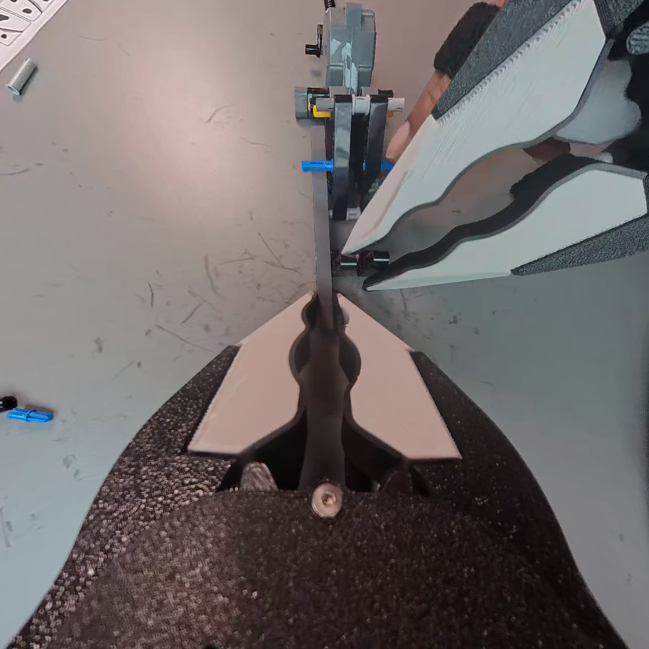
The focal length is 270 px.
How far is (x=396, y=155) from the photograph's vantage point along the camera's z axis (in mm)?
122

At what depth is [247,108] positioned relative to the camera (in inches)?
7.04

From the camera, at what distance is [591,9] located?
0.231 ft

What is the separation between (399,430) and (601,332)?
179 millimetres

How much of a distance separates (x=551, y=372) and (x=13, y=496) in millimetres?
283

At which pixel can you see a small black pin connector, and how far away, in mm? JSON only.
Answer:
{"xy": [365, 261], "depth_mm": 147}

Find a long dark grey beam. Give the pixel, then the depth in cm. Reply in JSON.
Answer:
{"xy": [321, 210], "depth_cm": 15.2}

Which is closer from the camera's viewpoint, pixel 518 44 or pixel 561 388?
pixel 518 44

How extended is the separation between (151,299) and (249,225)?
0.228 feet

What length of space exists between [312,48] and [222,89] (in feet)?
0.216

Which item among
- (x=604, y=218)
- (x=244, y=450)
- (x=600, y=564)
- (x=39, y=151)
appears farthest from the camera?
(x=39, y=151)

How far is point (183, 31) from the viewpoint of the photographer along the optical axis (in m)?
0.187

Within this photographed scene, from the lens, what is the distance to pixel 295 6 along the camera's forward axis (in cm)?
19.9

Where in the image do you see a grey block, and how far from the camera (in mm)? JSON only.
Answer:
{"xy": [351, 45], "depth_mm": 131}

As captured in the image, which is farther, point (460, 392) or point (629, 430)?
point (629, 430)

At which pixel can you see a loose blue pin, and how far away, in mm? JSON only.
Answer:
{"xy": [29, 415], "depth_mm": 129}

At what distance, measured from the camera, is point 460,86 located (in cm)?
8.5

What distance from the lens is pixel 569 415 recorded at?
15.4 cm

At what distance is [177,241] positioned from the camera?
0.516ft

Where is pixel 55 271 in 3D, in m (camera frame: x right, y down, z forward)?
(-0.147, -0.029, 0.148)

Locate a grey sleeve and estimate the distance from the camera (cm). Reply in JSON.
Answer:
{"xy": [21, 75], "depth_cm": 16.6}

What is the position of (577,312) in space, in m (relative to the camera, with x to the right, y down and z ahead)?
(0.155, -0.007, 0.167)
